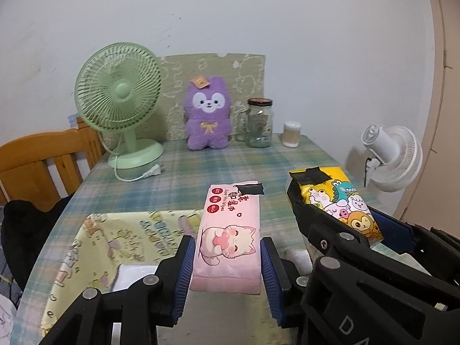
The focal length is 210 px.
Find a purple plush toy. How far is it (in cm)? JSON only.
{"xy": [206, 106], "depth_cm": 54.5}
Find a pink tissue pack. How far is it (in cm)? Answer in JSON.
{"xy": [227, 252], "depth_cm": 11.7}
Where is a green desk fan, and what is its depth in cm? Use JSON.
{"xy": [118, 84], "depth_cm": 36.0}
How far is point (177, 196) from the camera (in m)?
0.41
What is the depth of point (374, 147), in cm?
60.3
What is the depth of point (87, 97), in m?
0.35
